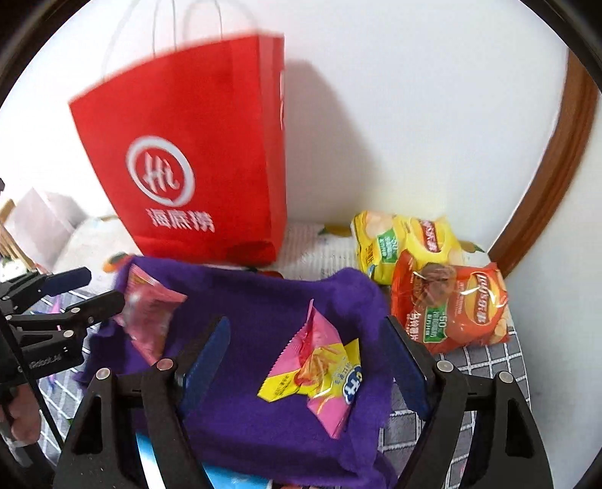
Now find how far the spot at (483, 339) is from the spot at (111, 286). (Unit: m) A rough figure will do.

0.54m

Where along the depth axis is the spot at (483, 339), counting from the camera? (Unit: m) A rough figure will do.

0.21m

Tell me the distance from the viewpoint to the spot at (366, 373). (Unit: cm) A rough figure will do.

19cm

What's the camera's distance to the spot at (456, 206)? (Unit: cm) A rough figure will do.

35cm

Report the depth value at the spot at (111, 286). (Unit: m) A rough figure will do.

0.28m

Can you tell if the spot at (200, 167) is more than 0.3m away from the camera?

nope

